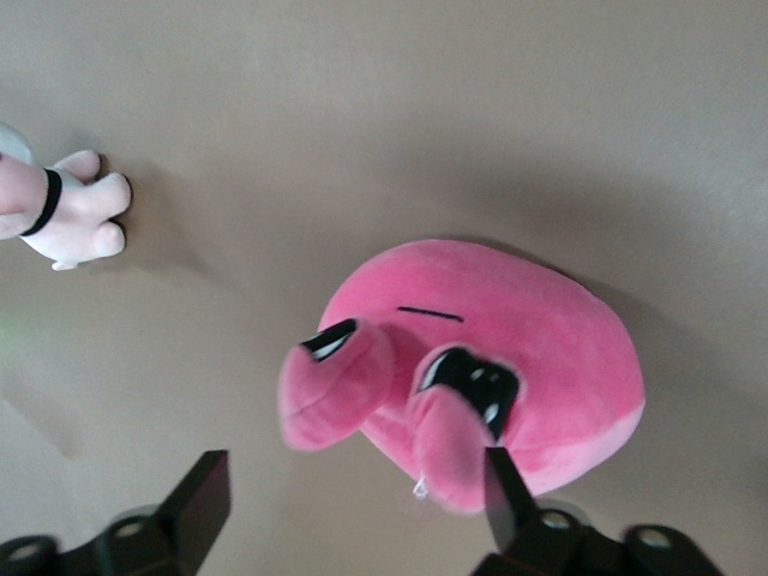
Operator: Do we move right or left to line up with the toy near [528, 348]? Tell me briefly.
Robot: The toy near [528, 348] lies to the gripper's right.
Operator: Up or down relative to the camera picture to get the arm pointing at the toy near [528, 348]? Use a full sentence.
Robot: In the camera picture, the jaws need to travel toward the toy near [528, 348] by going up.
